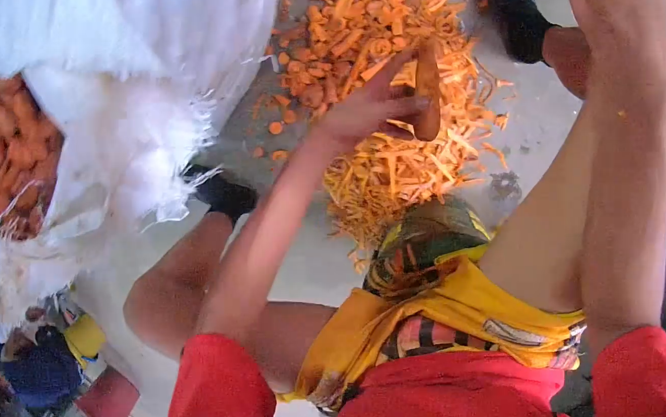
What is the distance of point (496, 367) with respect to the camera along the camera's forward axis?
0.944ft

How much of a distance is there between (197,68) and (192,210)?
2.012 feet

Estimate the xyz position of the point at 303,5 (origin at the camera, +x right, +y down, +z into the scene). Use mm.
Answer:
(-80, -450, 597)

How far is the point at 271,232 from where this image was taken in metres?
0.33

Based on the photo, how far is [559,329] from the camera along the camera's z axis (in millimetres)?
269

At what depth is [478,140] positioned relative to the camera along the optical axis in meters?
0.64

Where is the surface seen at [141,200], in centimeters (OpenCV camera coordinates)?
(-21.9, -0.7, 30.9)

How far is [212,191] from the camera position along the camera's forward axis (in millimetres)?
832

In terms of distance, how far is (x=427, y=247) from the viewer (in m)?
0.47

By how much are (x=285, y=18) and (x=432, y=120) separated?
0.49 metres

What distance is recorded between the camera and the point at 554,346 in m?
0.28

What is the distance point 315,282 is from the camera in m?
0.88

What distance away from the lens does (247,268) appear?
1.027ft

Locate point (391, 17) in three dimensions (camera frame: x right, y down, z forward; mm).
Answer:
(111, -397, 557)

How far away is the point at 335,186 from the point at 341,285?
0.963 ft

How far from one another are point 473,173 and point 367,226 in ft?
0.95
